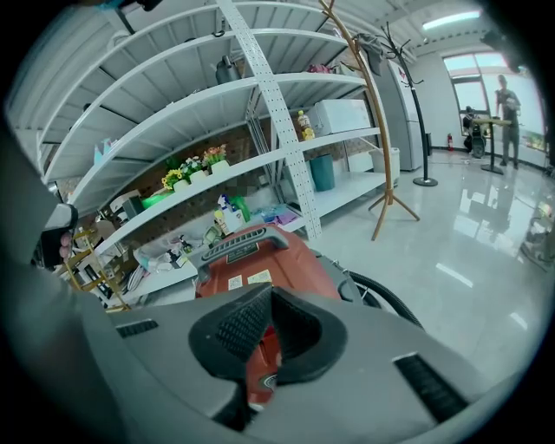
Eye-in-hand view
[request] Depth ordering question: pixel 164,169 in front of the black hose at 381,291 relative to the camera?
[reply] No.
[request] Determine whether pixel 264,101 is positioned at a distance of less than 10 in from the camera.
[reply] No.
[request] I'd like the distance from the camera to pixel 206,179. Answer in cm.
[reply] About 58.6 cm.
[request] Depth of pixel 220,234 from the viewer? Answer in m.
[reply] About 0.942 m.
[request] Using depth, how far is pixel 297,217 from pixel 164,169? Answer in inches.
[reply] About 51.6 in.
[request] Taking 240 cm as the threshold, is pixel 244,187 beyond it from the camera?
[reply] No.
